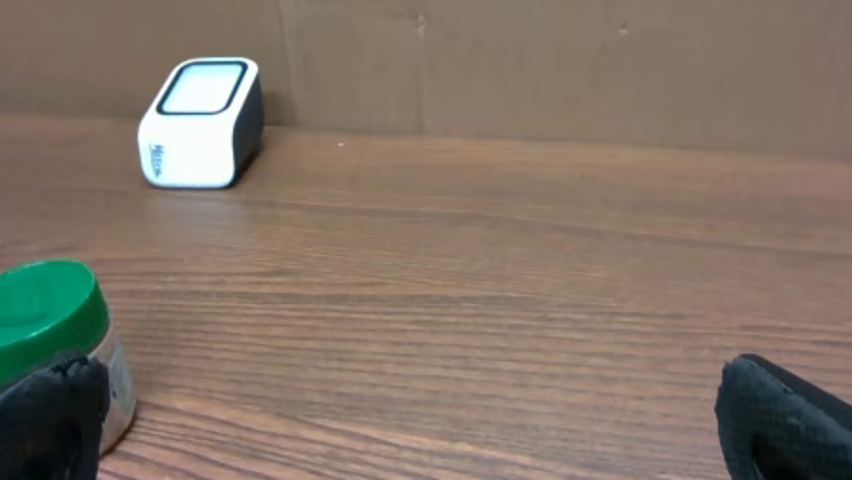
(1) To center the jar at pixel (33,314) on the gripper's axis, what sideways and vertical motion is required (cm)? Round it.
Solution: left by 18; down by 11
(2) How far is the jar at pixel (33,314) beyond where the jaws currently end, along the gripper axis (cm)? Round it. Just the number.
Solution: 15
